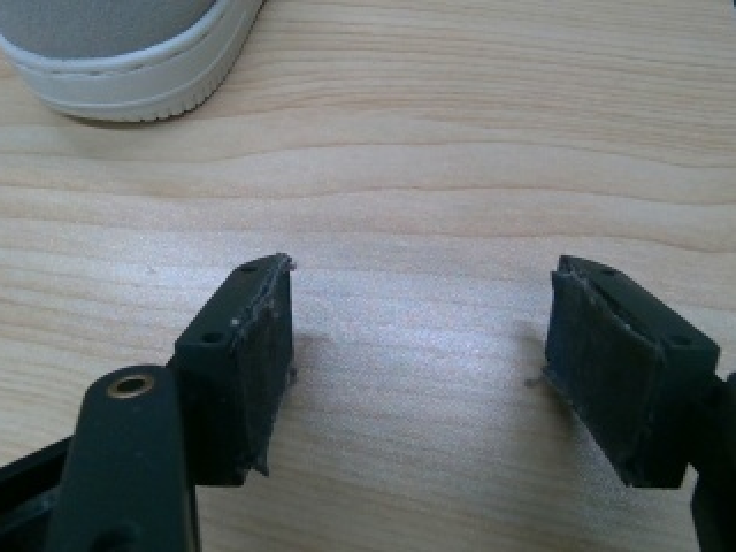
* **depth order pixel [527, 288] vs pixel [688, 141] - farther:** pixel [688, 141]
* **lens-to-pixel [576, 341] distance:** 84 millimetres
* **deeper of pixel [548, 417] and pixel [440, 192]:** pixel [440, 192]
